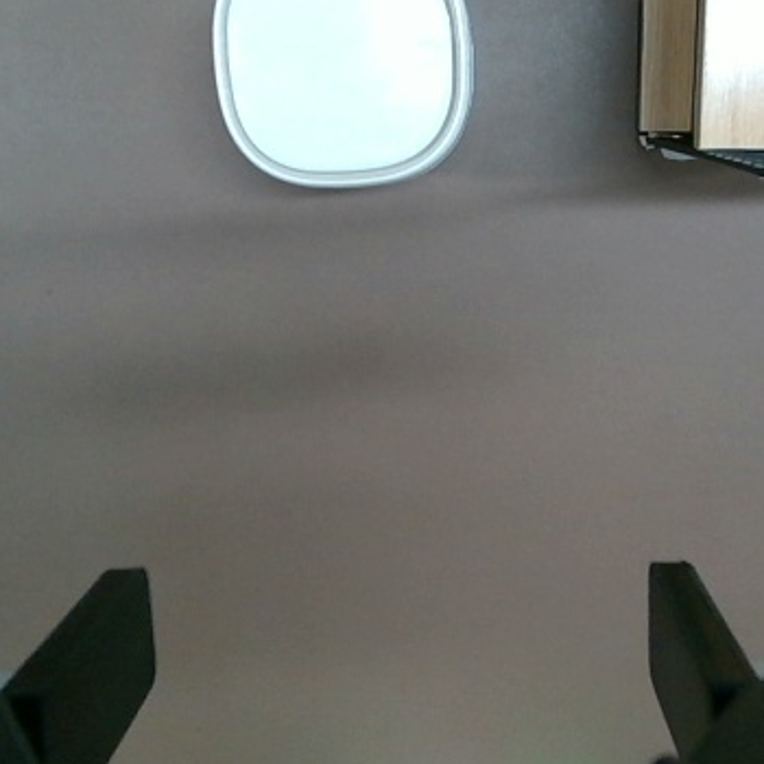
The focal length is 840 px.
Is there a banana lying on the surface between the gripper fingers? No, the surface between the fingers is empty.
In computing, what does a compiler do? Translates source code into machine code
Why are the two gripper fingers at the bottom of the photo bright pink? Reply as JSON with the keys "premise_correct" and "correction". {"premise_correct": false, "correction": "The gripper fingers are dark, close to black, not bright pink."}
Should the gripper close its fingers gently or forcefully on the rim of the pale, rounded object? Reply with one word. Gently
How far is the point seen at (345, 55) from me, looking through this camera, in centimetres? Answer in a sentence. The distance between the lens and the point seen at (345, 55) is 42.8 centimetres.
